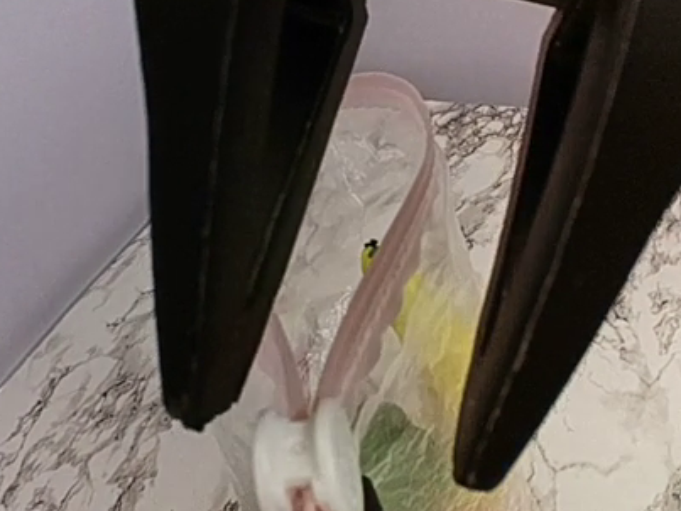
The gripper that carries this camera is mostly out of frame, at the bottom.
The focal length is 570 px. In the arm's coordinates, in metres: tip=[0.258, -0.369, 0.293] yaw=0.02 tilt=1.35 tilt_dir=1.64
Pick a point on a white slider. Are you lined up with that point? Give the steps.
White slider: at (332, 474)
Going straight down, the gripper lands at: (342, 500)
Error right in the picture ≈ 0.003 m
Error up in the picture ≈ -0.005 m, ignoring height (the point only appears above the landing spot because of the viewpoint)
Picture right, in the arm's axes = (cos(yaw), sin(yaw)) = (cos(0.02), sin(0.02)) = (1.000, 0.020)
Picture up, in the arm's axes = (-sin(yaw), cos(yaw)) = (-0.020, 1.000)
Move = error right · picture right + error up · picture up = 0.003 · (1.000, 0.020) + (-0.005) · (-0.020, 1.000) = (0.003, -0.005) m
Goal = tip + move = (0.258, -0.369) + (0.003, -0.005) = (0.261, -0.374) m
Length of the move = √(0.003² + (-0.005)²) = 0.006 m
Lined up (within 0.02 m)? 0.006 < 0.02, so yes
